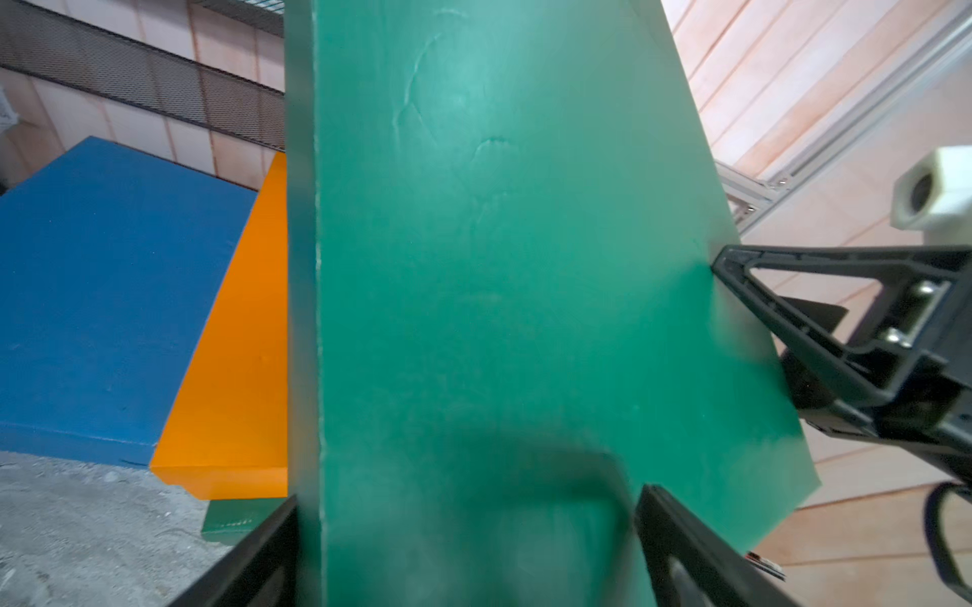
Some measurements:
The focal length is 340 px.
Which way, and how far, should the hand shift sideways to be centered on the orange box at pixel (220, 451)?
0.167 meters left.

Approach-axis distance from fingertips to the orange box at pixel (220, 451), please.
~0.096 meters.

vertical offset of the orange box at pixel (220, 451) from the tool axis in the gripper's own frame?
0.089 meters down.

